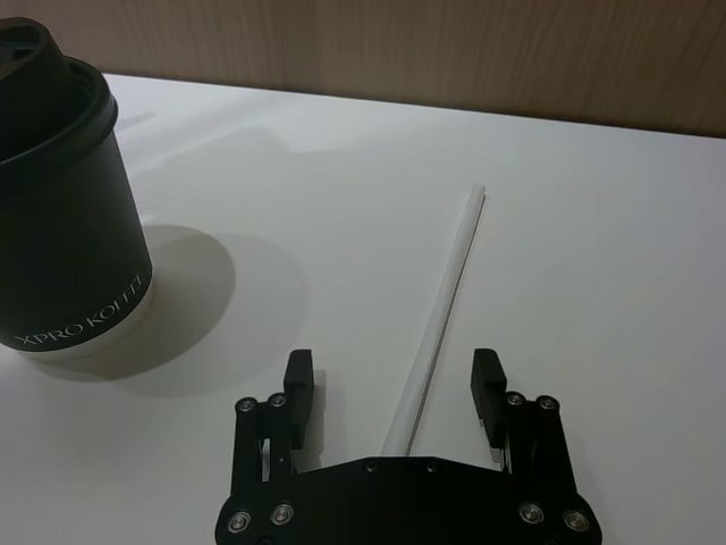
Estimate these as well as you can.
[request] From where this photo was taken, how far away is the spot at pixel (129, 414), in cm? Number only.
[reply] 17.0
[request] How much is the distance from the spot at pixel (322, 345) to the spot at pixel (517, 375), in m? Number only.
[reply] 0.084
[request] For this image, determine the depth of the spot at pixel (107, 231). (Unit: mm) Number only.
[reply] 159
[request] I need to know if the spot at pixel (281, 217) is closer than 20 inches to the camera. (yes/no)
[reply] Yes
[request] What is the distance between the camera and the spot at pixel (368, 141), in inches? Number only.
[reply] 12.2
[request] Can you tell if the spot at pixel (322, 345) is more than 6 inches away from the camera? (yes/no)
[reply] Yes
